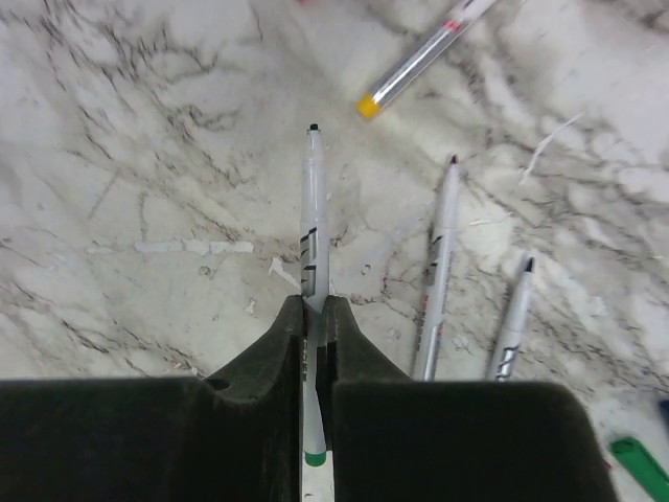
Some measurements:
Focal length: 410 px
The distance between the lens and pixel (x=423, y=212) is 8 in.
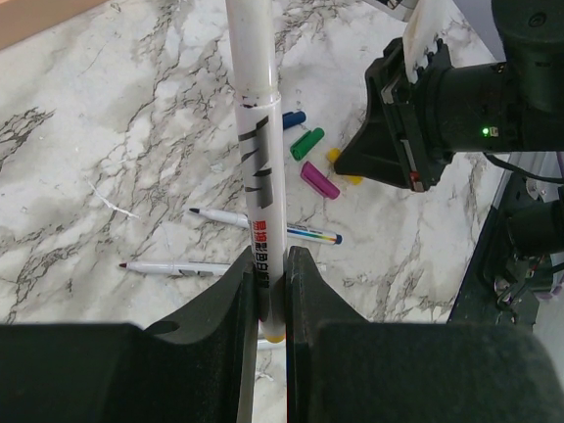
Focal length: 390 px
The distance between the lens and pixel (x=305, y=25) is 15 in.
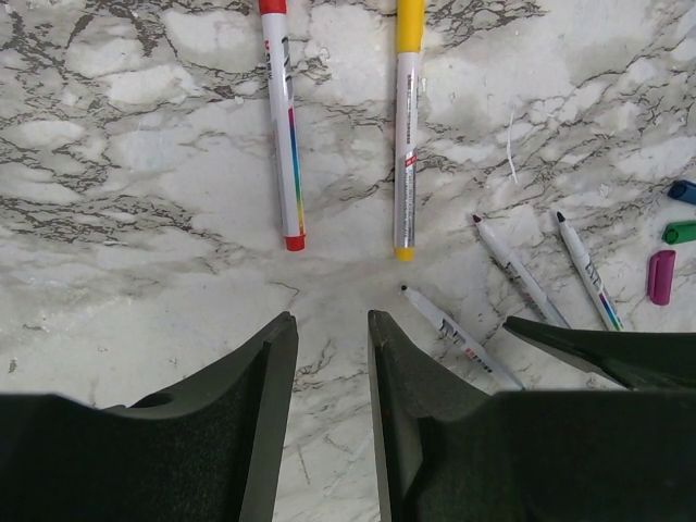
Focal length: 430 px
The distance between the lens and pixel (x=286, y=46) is 7 in.
